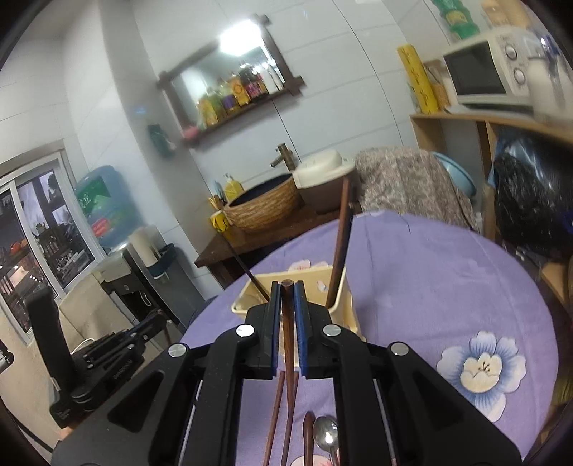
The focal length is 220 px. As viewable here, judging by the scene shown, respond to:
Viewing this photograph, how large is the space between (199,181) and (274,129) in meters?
0.545

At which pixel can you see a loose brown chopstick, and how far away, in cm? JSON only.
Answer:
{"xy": [274, 412], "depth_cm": 24.6}

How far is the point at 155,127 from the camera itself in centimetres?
92.9

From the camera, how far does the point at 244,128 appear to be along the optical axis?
112.9cm

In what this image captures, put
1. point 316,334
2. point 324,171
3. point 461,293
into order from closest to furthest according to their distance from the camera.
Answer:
point 316,334 → point 461,293 → point 324,171

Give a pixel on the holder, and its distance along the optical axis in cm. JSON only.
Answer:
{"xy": [251, 290], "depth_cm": 30.3}

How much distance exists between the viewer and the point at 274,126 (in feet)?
3.637

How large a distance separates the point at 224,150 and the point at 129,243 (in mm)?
741

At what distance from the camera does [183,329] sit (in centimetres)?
96.2

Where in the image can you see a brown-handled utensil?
(308,437)

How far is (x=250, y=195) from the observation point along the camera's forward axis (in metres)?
1.151

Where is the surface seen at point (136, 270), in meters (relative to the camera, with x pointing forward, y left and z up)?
(0.812, 0.674, -0.175)

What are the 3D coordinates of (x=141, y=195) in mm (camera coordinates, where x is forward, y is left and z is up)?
(937, 737, 183)

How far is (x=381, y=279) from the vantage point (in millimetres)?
398

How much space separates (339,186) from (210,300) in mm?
908

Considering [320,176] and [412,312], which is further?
[320,176]

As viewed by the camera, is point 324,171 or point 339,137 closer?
point 324,171

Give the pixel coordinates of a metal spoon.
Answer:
(326, 436)

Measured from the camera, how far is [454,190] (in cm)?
68.5

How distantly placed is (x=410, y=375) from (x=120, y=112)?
127.4 cm

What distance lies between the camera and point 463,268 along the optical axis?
0.997ft
